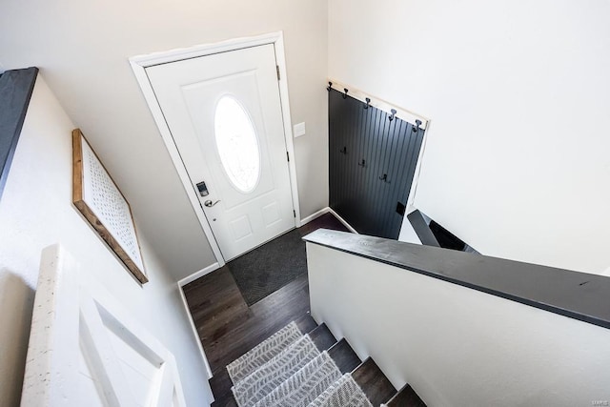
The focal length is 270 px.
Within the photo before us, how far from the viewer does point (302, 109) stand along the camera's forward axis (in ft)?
8.25

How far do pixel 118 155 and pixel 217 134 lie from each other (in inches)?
27.6

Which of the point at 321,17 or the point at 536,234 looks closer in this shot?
the point at 536,234

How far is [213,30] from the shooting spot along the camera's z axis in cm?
180

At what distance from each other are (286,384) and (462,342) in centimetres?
123

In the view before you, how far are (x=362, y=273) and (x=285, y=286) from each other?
1.61 m

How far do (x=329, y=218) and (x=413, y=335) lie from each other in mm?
2381

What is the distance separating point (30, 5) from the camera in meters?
1.31

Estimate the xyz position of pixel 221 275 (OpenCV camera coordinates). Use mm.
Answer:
(-868, 754, 2854)

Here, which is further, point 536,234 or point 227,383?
point 227,383

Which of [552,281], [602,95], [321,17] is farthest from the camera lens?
[321,17]

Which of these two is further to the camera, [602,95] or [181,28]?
[181,28]

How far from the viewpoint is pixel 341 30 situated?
7.02 feet

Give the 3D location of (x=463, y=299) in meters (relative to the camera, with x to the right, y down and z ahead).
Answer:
(0.46, 0.28, 0.79)

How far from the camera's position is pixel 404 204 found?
2.28 metres

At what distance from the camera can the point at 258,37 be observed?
197cm

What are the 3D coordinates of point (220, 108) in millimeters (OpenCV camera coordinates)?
(-655, -740, 2129)

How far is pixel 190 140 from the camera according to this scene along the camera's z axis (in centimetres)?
209

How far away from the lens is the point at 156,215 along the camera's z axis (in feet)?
7.33

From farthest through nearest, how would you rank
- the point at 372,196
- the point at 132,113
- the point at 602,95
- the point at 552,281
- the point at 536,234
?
the point at 372,196 → the point at 132,113 → the point at 536,234 → the point at 602,95 → the point at 552,281

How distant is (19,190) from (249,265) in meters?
2.36

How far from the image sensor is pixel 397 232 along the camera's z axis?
8.19 ft

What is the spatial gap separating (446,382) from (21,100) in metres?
1.92
